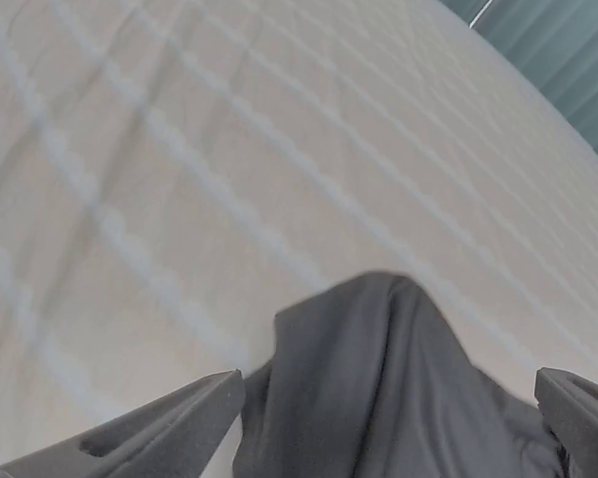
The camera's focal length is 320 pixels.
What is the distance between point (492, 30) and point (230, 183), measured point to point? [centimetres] 139 centimetres
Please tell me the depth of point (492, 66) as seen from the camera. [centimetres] 66 centimetres
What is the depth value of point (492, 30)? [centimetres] 100 centimetres
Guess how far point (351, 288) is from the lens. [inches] 9 inches
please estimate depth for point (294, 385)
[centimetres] 18 centimetres
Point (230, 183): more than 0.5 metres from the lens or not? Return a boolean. False
